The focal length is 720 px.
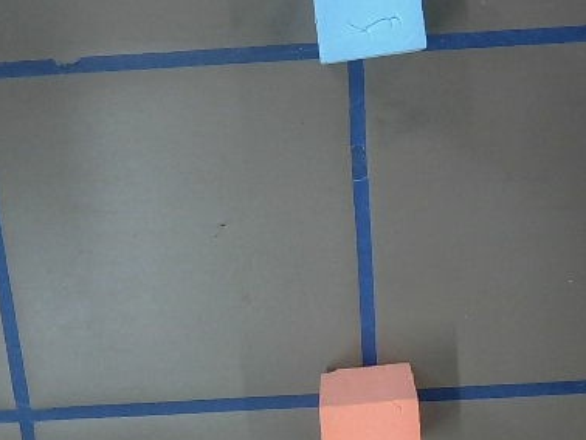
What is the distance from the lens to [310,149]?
46.8cm

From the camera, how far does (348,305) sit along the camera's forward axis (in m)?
0.488

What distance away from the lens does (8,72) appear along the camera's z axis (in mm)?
473

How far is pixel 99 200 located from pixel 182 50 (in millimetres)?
113

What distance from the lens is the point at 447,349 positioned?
0.489 meters

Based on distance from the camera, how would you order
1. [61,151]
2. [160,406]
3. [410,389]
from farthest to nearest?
[160,406]
[61,151]
[410,389]

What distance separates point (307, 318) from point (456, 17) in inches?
8.63

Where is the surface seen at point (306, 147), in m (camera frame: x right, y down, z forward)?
(0.009, -0.047, 0.468)

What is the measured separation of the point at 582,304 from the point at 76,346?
0.347 metres

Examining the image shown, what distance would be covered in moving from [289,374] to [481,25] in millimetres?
265

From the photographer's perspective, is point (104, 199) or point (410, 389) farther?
point (104, 199)

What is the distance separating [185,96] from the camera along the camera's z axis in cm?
46.7

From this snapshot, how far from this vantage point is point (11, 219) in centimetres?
49.3

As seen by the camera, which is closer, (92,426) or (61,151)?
(61,151)

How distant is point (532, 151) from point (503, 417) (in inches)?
7.38

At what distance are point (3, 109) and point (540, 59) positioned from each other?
0.344 m

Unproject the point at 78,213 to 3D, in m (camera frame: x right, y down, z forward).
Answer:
(-0.141, -0.005, 0.489)

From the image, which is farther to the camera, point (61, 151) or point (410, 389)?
point (61, 151)

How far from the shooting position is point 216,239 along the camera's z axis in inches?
19.10

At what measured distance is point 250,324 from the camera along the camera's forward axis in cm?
49.6

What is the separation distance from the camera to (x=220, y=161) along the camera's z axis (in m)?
0.474

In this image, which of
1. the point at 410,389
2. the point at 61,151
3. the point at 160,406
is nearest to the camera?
the point at 410,389

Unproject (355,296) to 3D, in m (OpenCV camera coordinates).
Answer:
(0.043, 0.052, 0.486)
